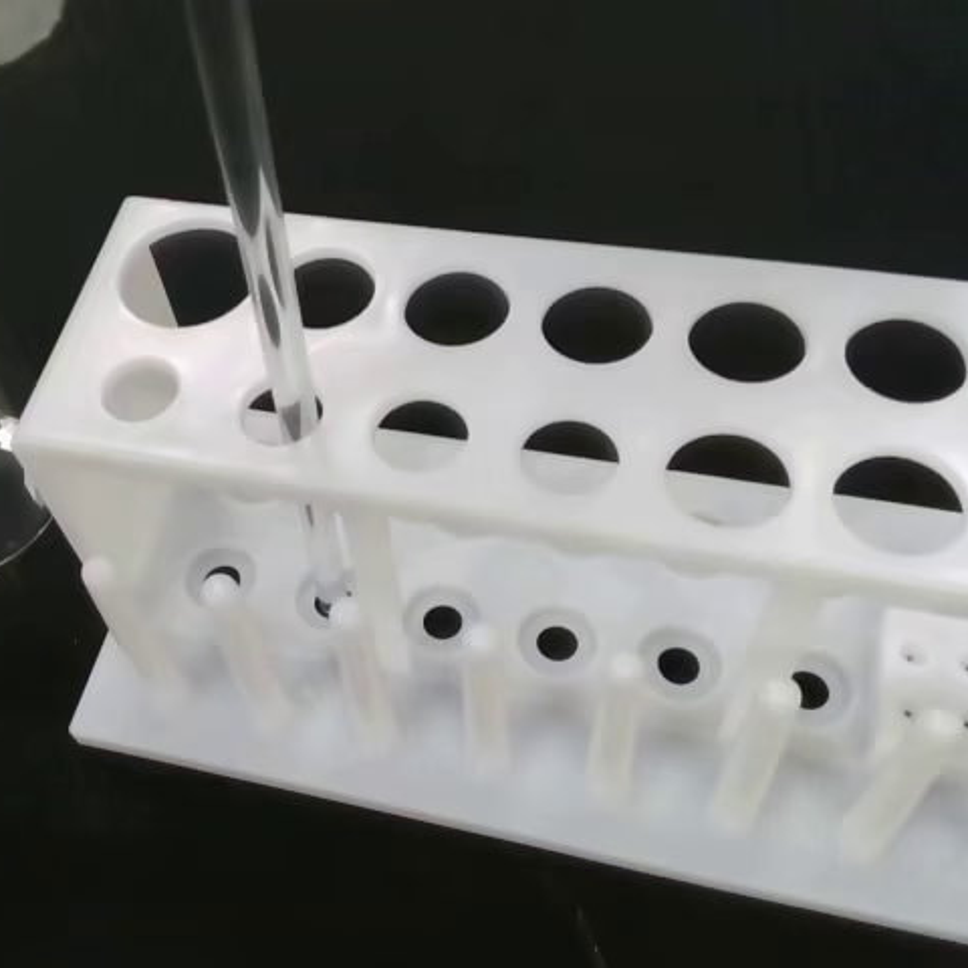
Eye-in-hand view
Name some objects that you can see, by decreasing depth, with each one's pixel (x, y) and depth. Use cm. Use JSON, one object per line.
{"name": "white object", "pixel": [156, 662], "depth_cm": 28.3}
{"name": "white object", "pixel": [370, 702], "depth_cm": 26.9}
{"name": "white object", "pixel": [243, 644], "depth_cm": 26.2}
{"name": "white object", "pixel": [612, 753], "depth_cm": 25.6}
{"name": "white object", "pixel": [485, 690], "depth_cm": 24.8}
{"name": "white object", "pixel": [753, 761], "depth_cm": 24.1}
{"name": "white object", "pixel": [906, 775], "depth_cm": 23.4}

